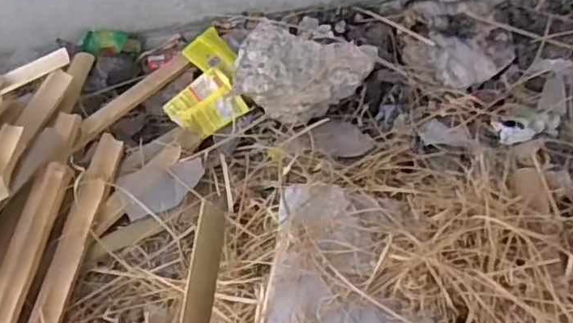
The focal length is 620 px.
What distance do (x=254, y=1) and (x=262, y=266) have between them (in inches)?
21.25

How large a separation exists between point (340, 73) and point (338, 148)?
4.99 inches

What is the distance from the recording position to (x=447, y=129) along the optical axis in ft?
3.561

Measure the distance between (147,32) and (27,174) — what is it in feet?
1.377

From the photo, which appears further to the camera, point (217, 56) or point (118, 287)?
point (217, 56)

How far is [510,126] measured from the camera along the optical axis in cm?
108.9

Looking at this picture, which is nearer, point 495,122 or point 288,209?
point 288,209

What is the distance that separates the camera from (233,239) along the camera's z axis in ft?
2.886

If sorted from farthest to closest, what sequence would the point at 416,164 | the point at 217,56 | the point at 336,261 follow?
the point at 217,56 → the point at 416,164 → the point at 336,261

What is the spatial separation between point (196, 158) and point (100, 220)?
181 mm

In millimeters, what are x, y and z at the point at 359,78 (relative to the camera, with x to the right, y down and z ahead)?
(111, -134, 1061)

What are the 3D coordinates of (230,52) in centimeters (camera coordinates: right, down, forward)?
(-10.8, -19.6, 112.9)

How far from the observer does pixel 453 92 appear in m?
1.134

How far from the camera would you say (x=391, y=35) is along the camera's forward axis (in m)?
1.172

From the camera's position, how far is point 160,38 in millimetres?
1155

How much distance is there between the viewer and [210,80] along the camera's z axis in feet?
3.532

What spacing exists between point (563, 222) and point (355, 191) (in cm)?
27.0

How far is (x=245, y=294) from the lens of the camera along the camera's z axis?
2.689ft

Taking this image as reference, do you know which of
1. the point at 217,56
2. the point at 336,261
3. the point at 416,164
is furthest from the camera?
the point at 217,56

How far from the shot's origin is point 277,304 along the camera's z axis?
2.472ft

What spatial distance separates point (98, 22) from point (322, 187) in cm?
54.0

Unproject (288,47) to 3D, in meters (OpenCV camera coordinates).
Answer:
(-0.004, -0.189, 1.064)
